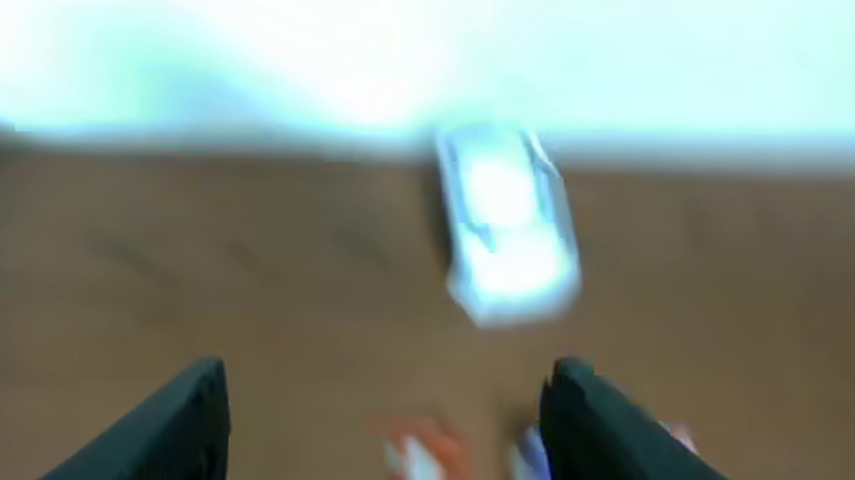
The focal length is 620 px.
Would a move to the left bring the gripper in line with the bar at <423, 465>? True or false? false
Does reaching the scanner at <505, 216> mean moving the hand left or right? right
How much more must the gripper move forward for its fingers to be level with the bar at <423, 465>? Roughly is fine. about 23 cm
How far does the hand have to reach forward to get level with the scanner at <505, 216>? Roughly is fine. about 35 cm
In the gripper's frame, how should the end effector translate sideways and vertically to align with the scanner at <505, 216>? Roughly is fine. 9 cm right, 17 cm down
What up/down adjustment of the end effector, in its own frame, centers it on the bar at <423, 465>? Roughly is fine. 31 cm down
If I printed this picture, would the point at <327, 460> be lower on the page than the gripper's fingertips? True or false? true
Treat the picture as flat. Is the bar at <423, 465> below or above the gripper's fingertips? below
